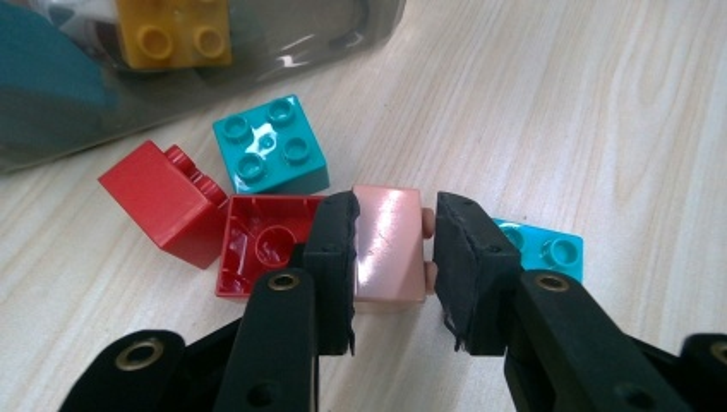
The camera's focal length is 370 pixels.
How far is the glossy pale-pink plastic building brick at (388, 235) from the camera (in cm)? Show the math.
Actual size ≈ 3.2 cm
Edge pixels: (388, 187), (390, 302)
Size in pixels = √((390 − 388)² + (302 − 187)²) = 115 px
Distance = focal length × actual size ÷ size in pixels = 370 × 3.2 ÷ 115 = 10.3 cm
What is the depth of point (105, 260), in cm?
13.4
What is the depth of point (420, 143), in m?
0.151
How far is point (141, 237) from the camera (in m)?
0.136
